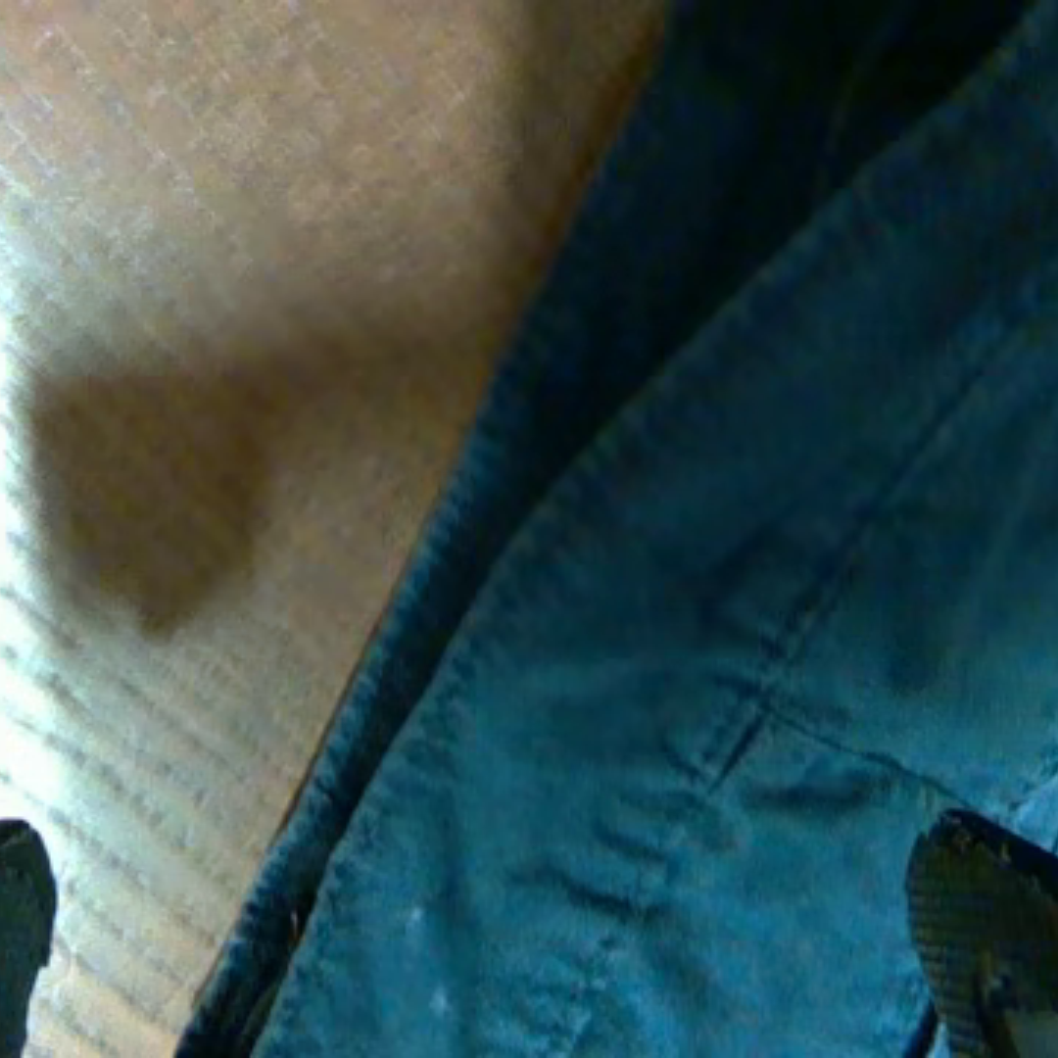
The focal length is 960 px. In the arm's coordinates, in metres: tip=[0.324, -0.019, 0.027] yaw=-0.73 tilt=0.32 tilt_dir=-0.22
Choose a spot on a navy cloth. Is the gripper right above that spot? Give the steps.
Navy cloth: at (924, 530)
Where the gripper would land: (398, 695)
Gap right in the image ≈ 0.079 m
Gap up in the image ≈ 0.020 m
Image right, in the arm's axes = (cos(yaw), sin(yaw)) = (cos(-0.73), sin(-0.73)) = (0.745, -0.667)
Image up, in the arm's axes = (-sin(yaw), cos(yaw)) = (0.667, 0.745)
Move = gap right * image right + gap up * image up = 0.079 * (0.745, -0.667) + 0.020 * (0.667, 0.745) = (0.072, -0.038) m
Goal = tip + move = (0.324, -0.019) + (0.072, -0.038) = (0.396, -0.057) m
Distance to move = sqrt(0.072^2 + (-0.038)^2) = 0.081 m
Lined up (within 0.02 m)? 0.081 >= 0.02, so no
